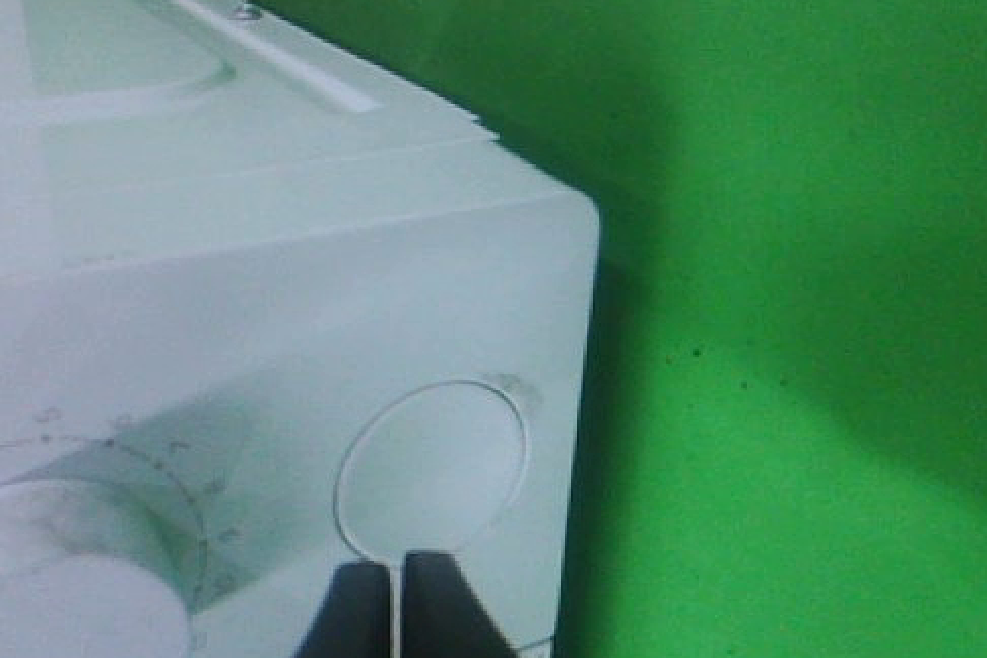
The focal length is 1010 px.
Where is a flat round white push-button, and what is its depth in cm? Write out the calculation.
Location: (433, 468)
Edge pixels: (355, 548), (504, 398)
Span in the image = √((504 - 355)² + (548 - 398)²) = 211 px
Actual span ≈ 3.3 cm
Depth = focal length · actual span / span in the image = 1010 · 3.3 / 211 = 15.8 cm
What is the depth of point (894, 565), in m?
0.137
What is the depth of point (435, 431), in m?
0.153
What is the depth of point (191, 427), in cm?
13.7
